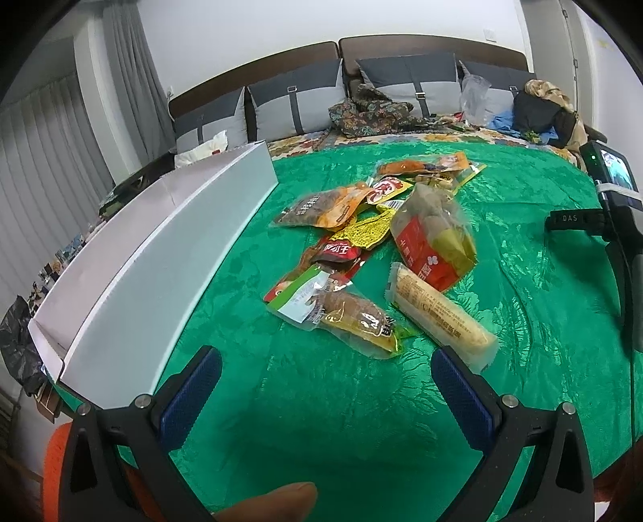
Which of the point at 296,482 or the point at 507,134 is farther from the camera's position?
the point at 507,134

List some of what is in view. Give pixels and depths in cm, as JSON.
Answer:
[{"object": "green cloth", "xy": [322, 402], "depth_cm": 16.6}, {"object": "orange packet", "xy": [322, 209], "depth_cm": 32.0}, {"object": "green label", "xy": [342, 309], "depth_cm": 19.5}, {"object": "long white box", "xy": [161, 257], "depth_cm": 21.7}, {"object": "long cream-coloured pack", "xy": [442, 313], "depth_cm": 16.1}]

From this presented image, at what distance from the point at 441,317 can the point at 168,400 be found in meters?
0.168

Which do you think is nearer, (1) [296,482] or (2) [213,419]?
(1) [296,482]

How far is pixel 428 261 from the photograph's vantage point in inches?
7.19

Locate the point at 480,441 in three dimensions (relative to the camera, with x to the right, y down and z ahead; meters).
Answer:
(0.050, 0.053, 0.055)

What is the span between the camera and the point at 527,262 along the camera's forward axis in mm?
211

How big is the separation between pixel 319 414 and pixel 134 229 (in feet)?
1.749

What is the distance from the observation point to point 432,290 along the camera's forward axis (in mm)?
174

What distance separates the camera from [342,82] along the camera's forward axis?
108.3 cm

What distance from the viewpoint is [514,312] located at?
177 mm

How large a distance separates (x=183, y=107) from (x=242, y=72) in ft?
1.711

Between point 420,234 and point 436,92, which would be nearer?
point 420,234

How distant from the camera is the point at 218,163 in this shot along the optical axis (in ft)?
1.477

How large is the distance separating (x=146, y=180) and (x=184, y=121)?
47.5 centimetres

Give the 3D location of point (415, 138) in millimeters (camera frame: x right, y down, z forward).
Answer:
(362, -552, 841)

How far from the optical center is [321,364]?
189mm

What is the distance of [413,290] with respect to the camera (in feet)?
0.594
